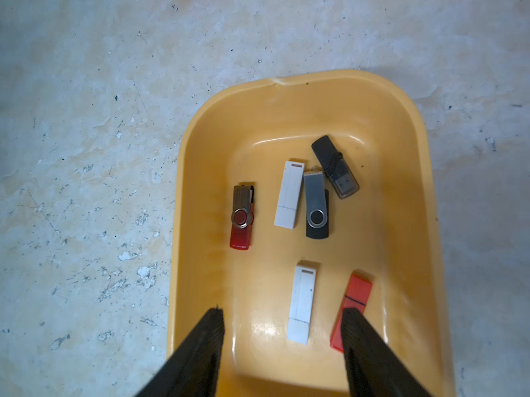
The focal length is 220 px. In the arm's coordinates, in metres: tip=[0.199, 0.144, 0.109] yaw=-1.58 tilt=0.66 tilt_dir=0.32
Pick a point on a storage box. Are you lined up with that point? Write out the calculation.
Storage box: pixel (291, 112)
Where the gripper would land if lowered vertically: (304, 279)
Gap right in the image ≈ -0.006 m
Gap up in the image ≈ 0.126 m
Image right, in the arm's axes = (cos(yaw), sin(yaw)) = (cos(-1.58), sin(-1.58)) = (-0.009, -1.000)
Image up, in the arm's axes = (-sin(yaw), cos(yaw)) = (1.000, -0.009)
Move = gap right · image right + gap up · image up = -0.006 · (-0.009, -1.000) + 0.126 · (1.000, -0.009) = (0.126, 0.005) m
New position = tip + move = (0.199, 0.144) + (0.126, 0.005) = (0.325, 0.149) m
Distance to move = √(0.126² + 0.005²) = 0.126 m
Lined up (within 0.02 m)? 0.126 ≥ 0.02, so no
